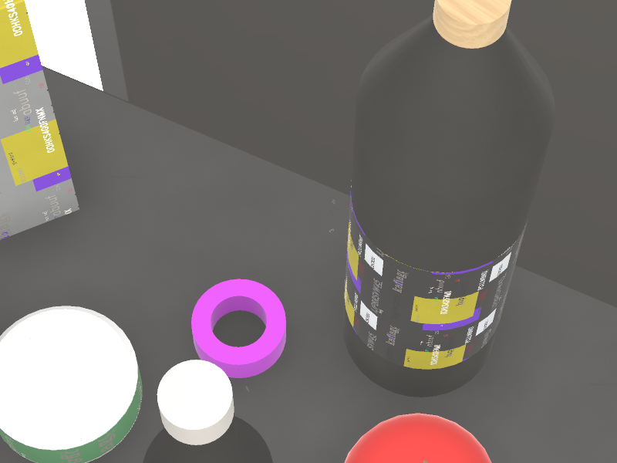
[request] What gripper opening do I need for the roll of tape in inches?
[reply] 2.1 in
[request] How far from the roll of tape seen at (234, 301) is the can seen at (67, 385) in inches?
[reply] 4.3 in
